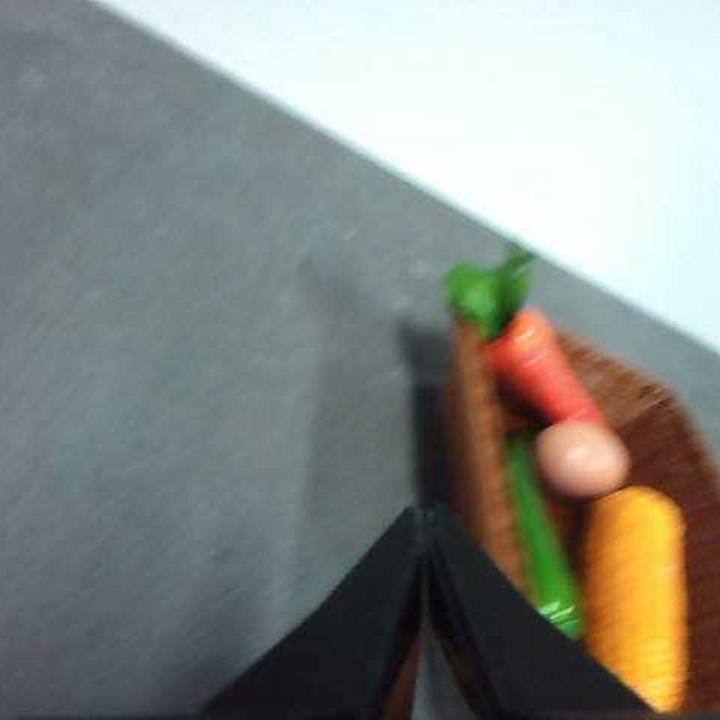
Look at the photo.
Aim at the corn @ (635,591) image vertical direction: down
fingertips → the basket @ (714,525): 341mm
L/R of the corn @ (635,591) w.r.t. gripper: right
the corn @ (635,591) along-axis offset from fingertips: 153mm
